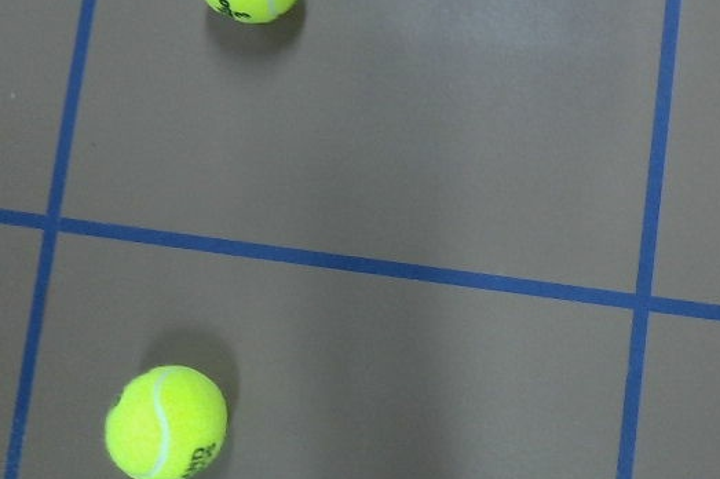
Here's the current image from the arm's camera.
gripper aperture needed for the ball at pixel (x=167, y=421)? -> 2.6 inches.
